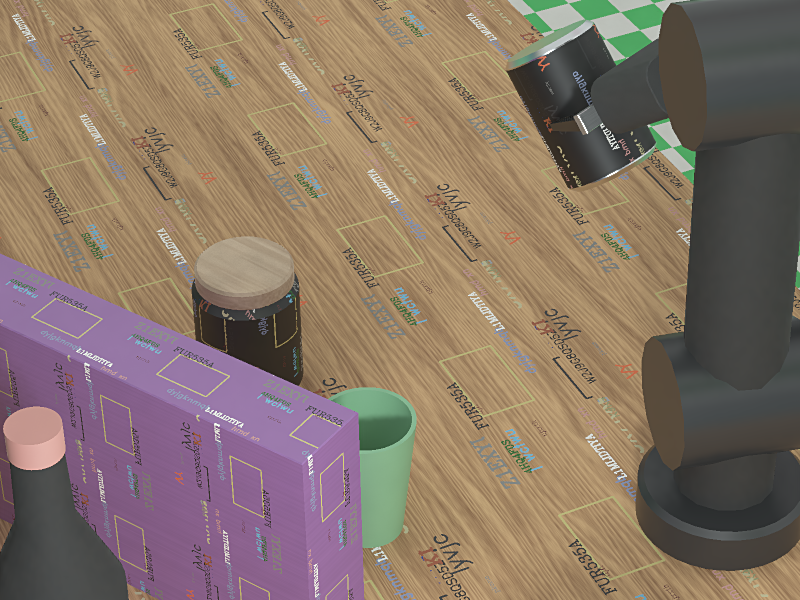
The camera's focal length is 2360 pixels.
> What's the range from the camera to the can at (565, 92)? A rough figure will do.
~172 cm
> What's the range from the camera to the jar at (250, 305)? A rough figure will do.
~161 cm
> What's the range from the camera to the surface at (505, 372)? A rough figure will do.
~170 cm
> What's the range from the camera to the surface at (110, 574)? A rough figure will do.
~126 cm
